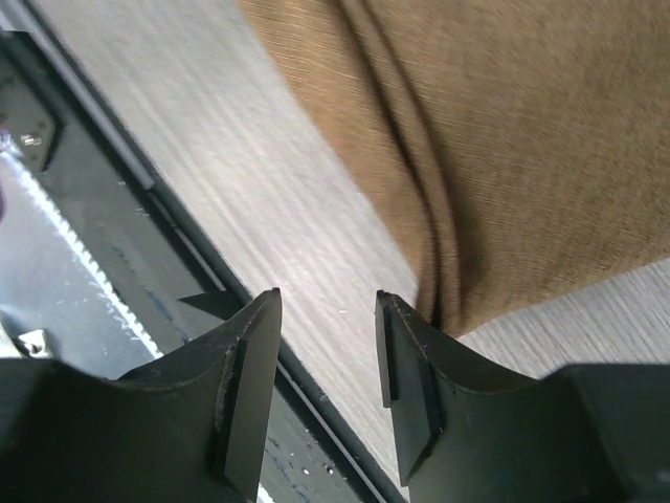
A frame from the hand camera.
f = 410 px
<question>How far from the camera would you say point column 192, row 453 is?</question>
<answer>The range from the camera to point column 192, row 453 is 0.062 m.</answer>
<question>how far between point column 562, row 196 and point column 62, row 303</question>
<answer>The actual distance between point column 562, row 196 and point column 62, row 303 is close to 0.480 m.</answer>
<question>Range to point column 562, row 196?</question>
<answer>The distance from the camera to point column 562, row 196 is 0.144 m.</answer>
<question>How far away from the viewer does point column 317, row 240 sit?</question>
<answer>Relative to the camera, point column 317, row 240 sits at a depth of 0.218 m.</answer>
